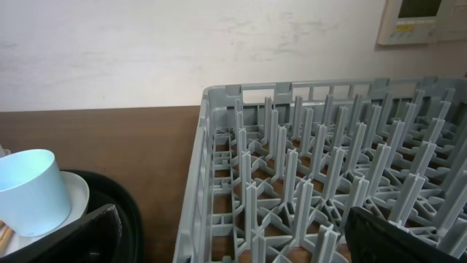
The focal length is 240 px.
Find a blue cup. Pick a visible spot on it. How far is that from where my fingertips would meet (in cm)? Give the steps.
Where the fingertips would meet: at (230, 217), depth ≈ 9.5 cm
Blue cup: at (34, 199), depth ≈ 25.3 cm
Ahead = object depth - fingertip depth = 25.3 - 9.5 = 15.8 cm
Right of the fingertips ≈ -21.2 cm
Down from the fingertips ≈ 4.0 cm
Distance = sqrt(ahead^2 + right^2 + down^2) = sqrt(15.8^2 + (-21.2)^2 + 4.0^2) = 26.7 cm
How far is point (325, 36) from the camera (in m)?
0.546
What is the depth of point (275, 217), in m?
0.276
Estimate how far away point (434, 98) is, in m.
0.473
